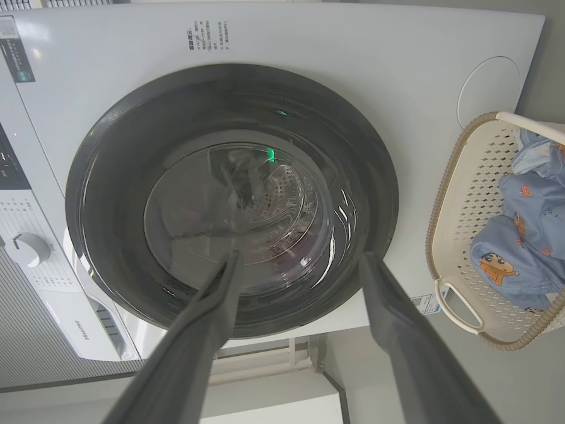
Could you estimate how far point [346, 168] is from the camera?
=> About 17.1 in.
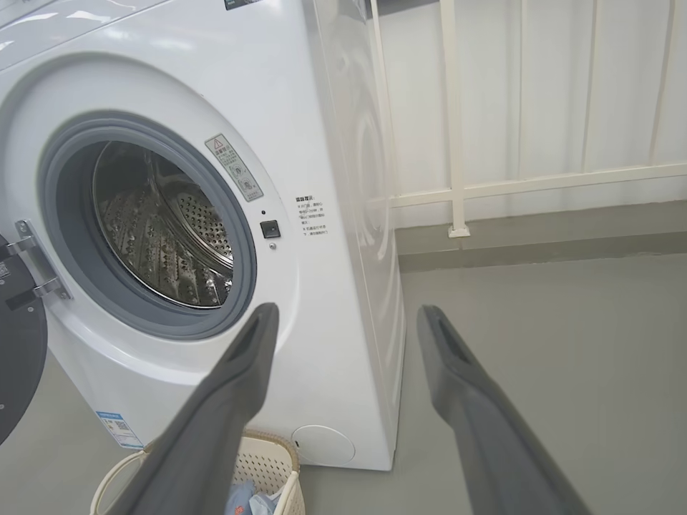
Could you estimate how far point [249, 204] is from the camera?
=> About 17.4 in.
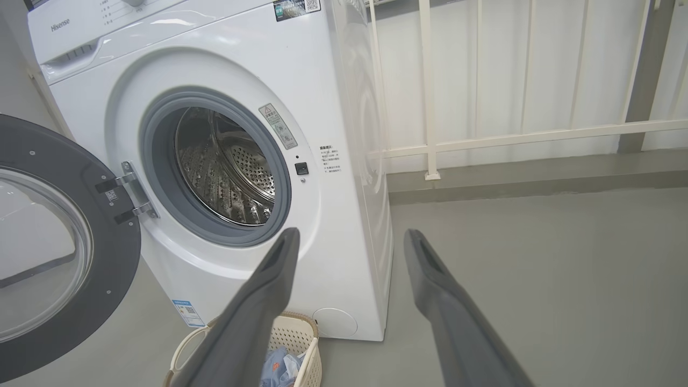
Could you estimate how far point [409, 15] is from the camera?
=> About 44.7 in.
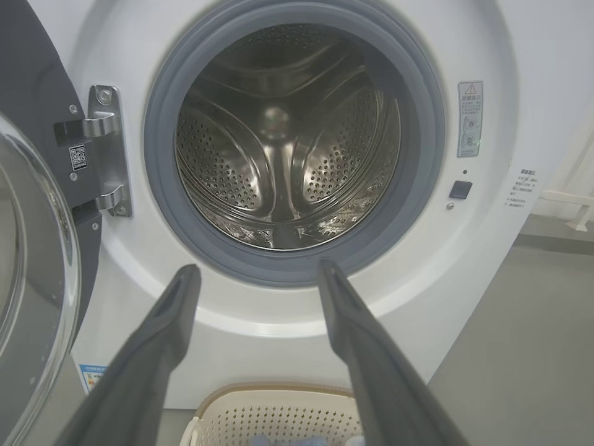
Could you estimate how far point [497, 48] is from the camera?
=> About 12.6 in.
